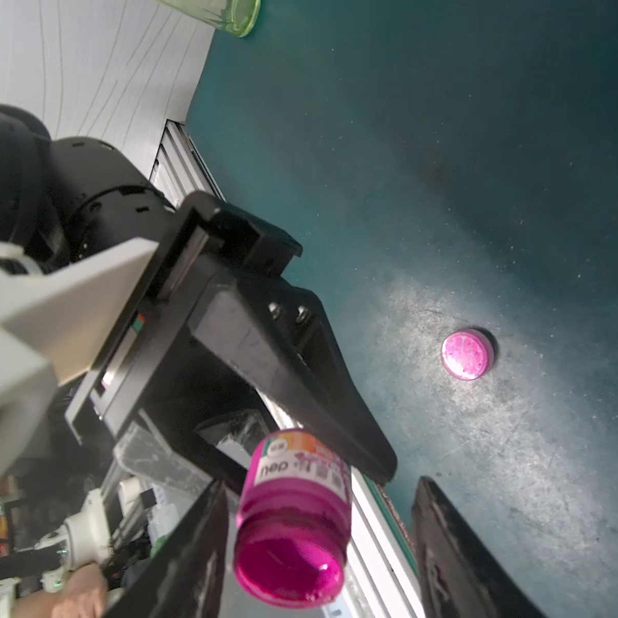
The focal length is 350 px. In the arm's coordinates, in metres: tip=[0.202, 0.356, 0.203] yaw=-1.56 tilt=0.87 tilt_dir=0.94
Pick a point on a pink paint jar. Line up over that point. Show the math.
Pink paint jar: pixel (294, 509)
Going straight down, the gripper lands at: (315, 499)
Error right in the image ≈ -0.001 m
Error up in the image ≈ 0.000 m
Image right, in the arm's axes = (cos(yaw), sin(yaw)) = (cos(-1.56), sin(-1.56)) = (0.011, -1.000)
Image up, in the arm's axes = (-sin(yaw), cos(yaw)) = (1.000, 0.011)
Move = error right × image right + error up × image up = -0.001 × (0.011, -1.000) + 0.000 × (1.000, 0.011) = (0.000, 0.001) m
Target = tip + move = (0.202, 0.356) + (0.000, 0.001) = (0.202, 0.357) m
Length of the move = √(0.000² + 0.001²) = 0.001 m
Lined up before the move (within 0.02 m)? 0.001 < 0.02, so yes
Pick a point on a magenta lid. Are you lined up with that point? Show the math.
Magenta lid: pixel (466, 348)
Going straight down, the gripper lands at: (315, 499)
Error right in the image ≈ -0.028 m (measured in the arm's xy plane; from this camera angle, the point appears right of the landing spot)
Error up in the image ≈ 0.021 m
Image right, in the arm's axes = (cos(yaw), sin(yaw)) = (cos(-1.56), sin(-1.56)) = (0.011, -1.000)
Image up, in the arm's axes = (-sin(yaw), cos(yaw)) = (1.000, 0.011)
Move = error right × image right + error up × image up = -0.028 × (0.011, -1.000) + 0.021 × (1.000, 0.011) = (0.021, 0.028) m
Target = tip + move = (0.202, 0.356) + (0.021, 0.028) = (0.223, 0.384) m
Length of the move = √(0.021² + 0.028²) = 0.035 m
Lined up (within 0.02 m)? 0.035 ≥ 0.02, so no
